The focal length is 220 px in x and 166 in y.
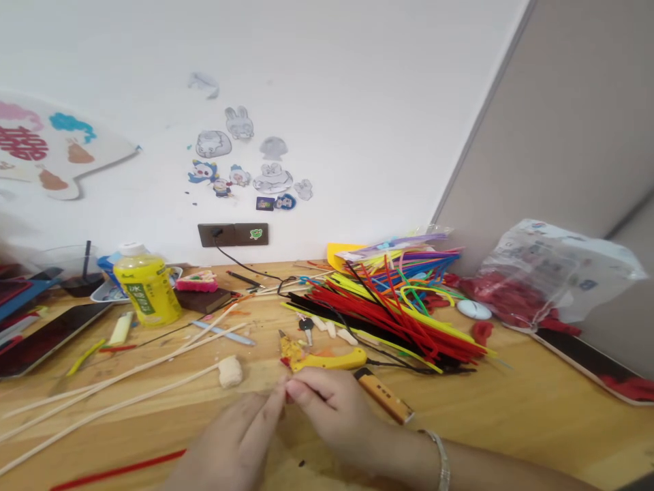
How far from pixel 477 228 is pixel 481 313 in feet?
0.99

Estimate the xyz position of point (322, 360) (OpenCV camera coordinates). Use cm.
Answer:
(-0.8, 22.3, 32.1)

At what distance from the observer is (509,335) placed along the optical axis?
46.1 cm

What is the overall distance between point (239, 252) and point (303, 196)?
269 millimetres

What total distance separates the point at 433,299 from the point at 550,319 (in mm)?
183

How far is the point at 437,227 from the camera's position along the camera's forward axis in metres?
0.69

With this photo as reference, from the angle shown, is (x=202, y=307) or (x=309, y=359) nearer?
(x=309, y=359)

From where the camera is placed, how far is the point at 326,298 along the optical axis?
1.524 feet

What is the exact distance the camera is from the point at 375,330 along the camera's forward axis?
1.304 ft

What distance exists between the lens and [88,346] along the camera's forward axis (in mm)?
310

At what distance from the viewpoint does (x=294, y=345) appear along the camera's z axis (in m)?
0.34

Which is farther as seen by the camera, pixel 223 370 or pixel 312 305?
pixel 312 305

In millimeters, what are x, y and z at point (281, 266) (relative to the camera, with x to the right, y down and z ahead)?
(-136, 79, 616)

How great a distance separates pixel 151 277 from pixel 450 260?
2.225 ft

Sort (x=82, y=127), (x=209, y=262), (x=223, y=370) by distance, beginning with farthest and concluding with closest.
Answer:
(x=209, y=262) → (x=82, y=127) → (x=223, y=370)

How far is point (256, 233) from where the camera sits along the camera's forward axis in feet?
1.83

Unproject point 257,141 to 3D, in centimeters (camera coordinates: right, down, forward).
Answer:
(-15.1, -29.4, 44.9)

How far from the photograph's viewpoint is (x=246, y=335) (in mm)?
371

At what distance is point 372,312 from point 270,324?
0.643ft

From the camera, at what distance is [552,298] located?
0.38 meters

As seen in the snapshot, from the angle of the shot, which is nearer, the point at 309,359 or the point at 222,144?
the point at 309,359

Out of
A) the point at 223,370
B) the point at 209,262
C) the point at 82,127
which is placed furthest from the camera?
the point at 209,262

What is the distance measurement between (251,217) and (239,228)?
5.0 cm
